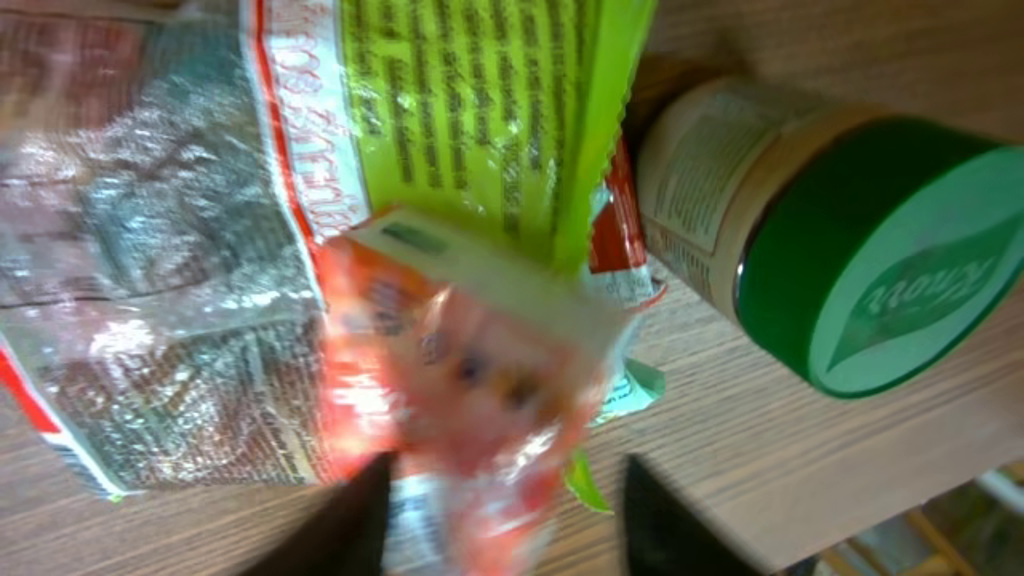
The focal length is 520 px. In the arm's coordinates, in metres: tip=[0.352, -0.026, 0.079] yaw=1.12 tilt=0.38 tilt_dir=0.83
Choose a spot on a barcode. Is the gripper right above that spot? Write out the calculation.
Barcode: pixel (66, 450)
Where the gripper would land: (506, 477)
Offset right in the image ≈ -0.093 m
Offset up in the image ≈ -0.019 m, after correcting for the viewing angle (in raw pixels, the point is above the landing spot)
Image right, in the arm's axes = (cos(yaw), sin(yaw)) = (cos(1.12), sin(1.12)) = (0.436, 0.900)
Image up, in the arm's axes = (-sin(yaw), cos(yaw)) = (-0.900, 0.436)
Move = offset right * image right + offset up * image up = -0.093 * (0.436, 0.900) + (-0.019) * (-0.900, 0.436) = (-0.023, -0.092) m
New position = tip + move = (0.352, -0.026) + (-0.023, -0.092) = (0.329, -0.118) m
Distance to move = sqrt((-0.023)^2 + (-0.092)^2) = 0.095 m
Lined up (within 0.02 m)? 0.095 >= 0.02, so no
